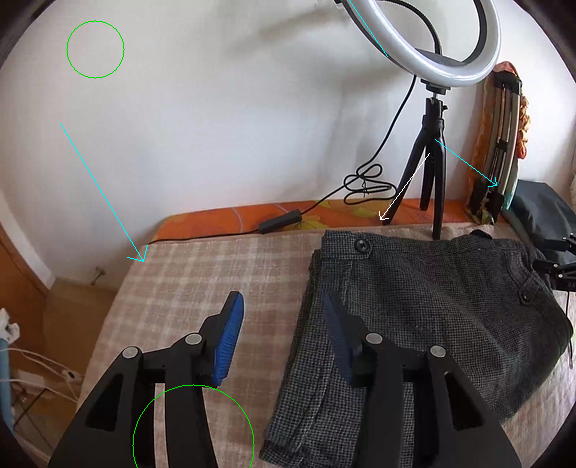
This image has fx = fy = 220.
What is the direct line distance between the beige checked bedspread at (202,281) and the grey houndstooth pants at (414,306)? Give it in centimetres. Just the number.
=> 26.3
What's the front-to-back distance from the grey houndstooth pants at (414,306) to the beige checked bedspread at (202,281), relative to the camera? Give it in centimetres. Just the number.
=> 10.1
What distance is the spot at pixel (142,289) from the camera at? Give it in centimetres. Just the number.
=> 28.7
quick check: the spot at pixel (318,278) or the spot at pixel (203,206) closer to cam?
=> spot at pixel (318,278)
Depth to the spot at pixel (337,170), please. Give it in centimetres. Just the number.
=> 35.9
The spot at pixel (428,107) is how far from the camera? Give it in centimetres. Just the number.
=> 20.3
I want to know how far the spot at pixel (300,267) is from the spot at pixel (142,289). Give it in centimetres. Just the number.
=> 24.5
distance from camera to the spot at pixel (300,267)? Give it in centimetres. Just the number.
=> 28.3
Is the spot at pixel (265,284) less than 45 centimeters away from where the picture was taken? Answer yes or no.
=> Yes.
